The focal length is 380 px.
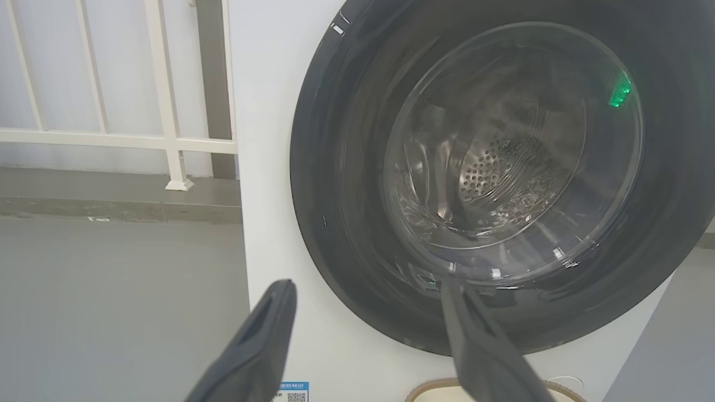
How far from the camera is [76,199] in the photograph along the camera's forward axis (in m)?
1.022

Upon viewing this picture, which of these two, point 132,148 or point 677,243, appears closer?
point 677,243

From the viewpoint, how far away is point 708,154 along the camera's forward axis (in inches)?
14.48

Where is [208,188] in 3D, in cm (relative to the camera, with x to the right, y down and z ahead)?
(-42.3, -3.4, 110.8)

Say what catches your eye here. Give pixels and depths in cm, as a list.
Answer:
- white railing (43, 134): 101.2 cm

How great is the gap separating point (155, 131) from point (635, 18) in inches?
42.38

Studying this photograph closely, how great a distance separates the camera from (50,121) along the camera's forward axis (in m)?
1.011

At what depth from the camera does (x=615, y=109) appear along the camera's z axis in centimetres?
38.7

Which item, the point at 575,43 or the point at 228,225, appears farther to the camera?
the point at 228,225

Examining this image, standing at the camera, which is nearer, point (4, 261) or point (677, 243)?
point (677, 243)

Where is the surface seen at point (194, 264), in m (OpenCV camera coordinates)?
(-0.394, 0.155, 0.936)

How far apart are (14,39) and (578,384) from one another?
4.538 ft

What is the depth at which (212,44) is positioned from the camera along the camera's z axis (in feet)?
3.083

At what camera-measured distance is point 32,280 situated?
2.763 feet

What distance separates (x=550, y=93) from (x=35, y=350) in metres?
0.920

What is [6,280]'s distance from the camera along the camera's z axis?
836 millimetres

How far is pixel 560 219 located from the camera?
472mm

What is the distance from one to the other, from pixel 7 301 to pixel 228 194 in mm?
520
